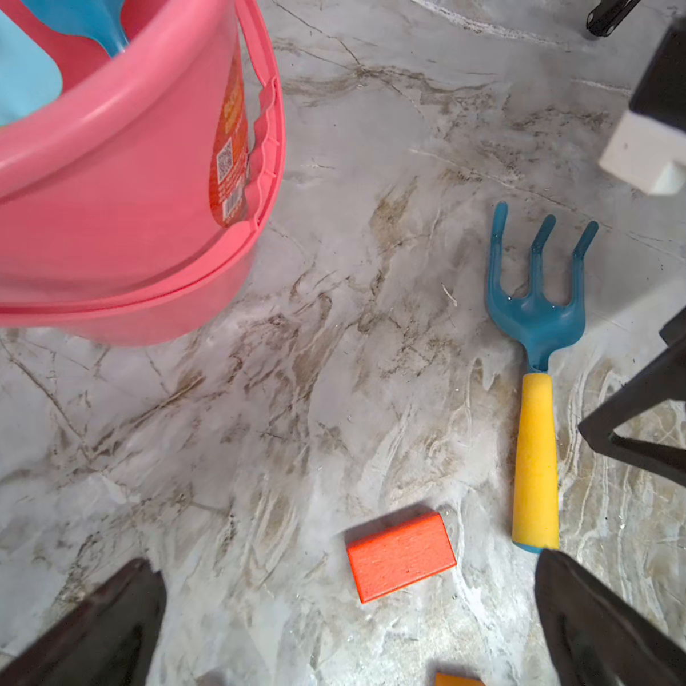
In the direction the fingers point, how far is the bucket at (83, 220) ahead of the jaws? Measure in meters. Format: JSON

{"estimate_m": 0.057}

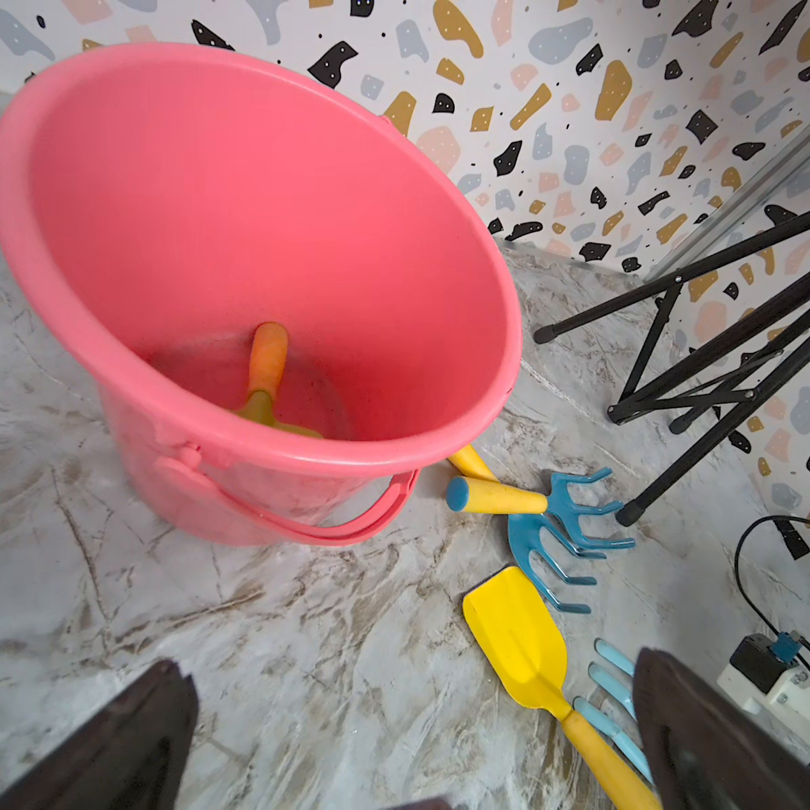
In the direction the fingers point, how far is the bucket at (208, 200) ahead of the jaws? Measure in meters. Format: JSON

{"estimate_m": 0.215}

